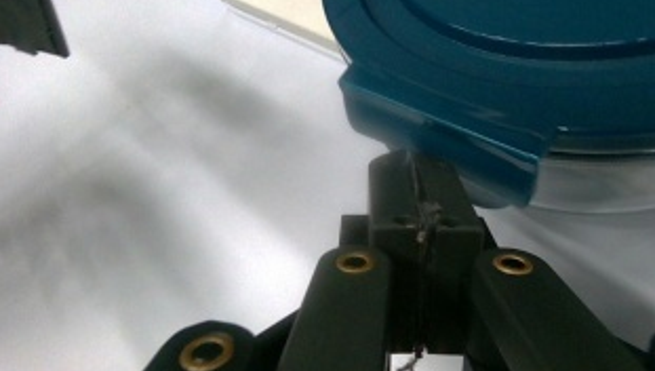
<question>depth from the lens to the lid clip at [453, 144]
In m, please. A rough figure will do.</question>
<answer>roughly 0.09 m</answer>
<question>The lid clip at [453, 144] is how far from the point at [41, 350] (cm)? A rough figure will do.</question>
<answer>roughly 21 cm</answer>
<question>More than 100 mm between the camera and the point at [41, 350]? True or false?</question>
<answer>true</answer>
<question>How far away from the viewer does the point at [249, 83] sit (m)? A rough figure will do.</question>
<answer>roughly 0.25 m</answer>
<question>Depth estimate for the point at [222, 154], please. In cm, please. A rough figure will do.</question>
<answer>roughly 23 cm</answer>
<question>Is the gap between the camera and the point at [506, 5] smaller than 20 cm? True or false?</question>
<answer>true</answer>
